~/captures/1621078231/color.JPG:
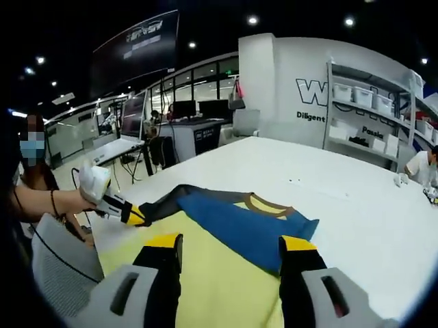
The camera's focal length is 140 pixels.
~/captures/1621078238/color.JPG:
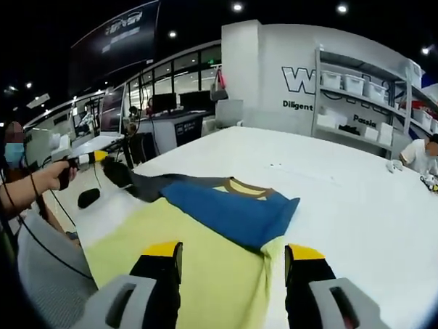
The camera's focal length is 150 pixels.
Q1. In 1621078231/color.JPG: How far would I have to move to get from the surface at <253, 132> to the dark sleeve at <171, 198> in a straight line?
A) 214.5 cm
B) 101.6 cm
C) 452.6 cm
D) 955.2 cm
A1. A)

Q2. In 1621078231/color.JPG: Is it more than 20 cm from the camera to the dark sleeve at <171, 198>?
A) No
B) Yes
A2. B)

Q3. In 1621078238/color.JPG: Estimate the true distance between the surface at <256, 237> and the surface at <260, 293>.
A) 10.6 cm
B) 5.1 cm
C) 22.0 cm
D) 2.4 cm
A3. A)

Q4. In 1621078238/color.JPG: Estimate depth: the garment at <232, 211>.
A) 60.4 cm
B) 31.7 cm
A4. B)

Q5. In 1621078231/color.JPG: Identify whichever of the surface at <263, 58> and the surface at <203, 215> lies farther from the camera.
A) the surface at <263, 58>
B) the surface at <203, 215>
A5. A)

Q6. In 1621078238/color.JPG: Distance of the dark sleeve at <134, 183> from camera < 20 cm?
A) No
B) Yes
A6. A)

